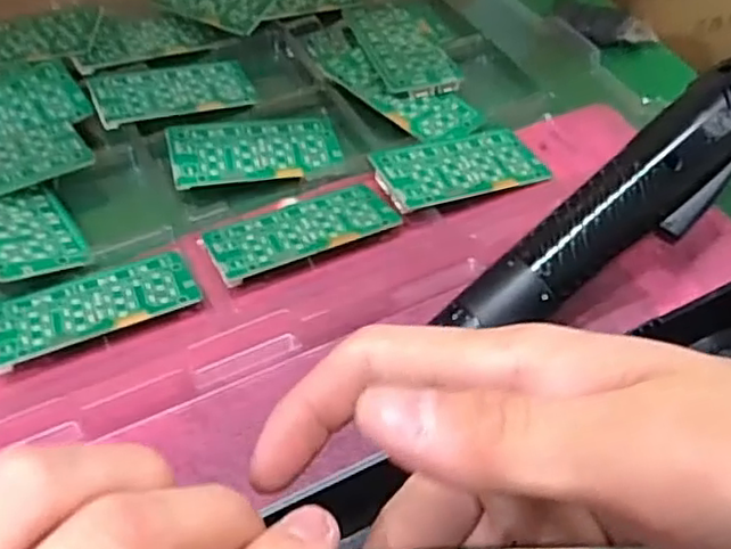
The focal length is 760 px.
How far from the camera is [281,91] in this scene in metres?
0.47

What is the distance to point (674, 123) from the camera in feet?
1.08

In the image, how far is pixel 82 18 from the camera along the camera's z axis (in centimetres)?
48.4

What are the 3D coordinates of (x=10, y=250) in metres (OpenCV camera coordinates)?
(-0.174, -0.012, 0.374)

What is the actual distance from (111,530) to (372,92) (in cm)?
36.6

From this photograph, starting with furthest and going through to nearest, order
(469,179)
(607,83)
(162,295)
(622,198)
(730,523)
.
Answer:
(607,83)
(469,179)
(162,295)
(622,198)
(730,523)

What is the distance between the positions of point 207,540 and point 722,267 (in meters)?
0.33

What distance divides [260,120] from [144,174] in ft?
0.25

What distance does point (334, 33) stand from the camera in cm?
50.4

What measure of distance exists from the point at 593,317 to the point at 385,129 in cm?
16.2

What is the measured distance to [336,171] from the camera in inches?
16.90

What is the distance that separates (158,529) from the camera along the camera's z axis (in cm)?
12.7

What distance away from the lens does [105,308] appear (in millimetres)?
354

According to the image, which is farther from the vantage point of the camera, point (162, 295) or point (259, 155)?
point (259, 155)

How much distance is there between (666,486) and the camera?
136mm

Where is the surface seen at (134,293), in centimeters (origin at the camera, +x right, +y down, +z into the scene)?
(-11.0, 0.9, 36.2)

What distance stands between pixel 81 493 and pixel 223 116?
0.34 m

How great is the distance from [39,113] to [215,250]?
0.15 meters

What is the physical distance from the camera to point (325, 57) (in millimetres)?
478

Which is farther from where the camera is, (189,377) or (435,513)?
(189,377)

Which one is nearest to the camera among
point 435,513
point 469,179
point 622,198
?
point 435,513

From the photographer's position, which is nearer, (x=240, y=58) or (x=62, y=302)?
(x=62, y=302)

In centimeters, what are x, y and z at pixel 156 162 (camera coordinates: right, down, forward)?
(-11.6, -6.2, 42.3)
